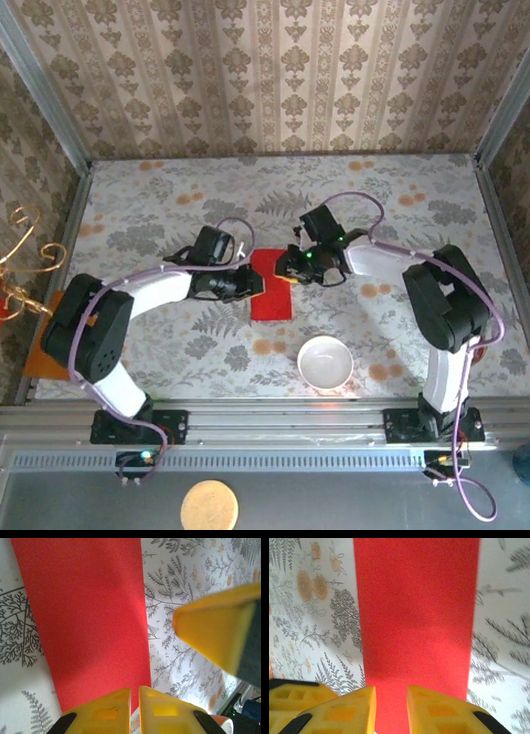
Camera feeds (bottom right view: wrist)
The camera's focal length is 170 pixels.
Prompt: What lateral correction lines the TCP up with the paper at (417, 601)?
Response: 0.8in right

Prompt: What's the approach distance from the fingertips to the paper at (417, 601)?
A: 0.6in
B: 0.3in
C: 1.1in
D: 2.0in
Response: D: 2.0in

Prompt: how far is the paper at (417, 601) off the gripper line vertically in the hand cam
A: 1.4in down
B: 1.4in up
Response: B: 1.4in up

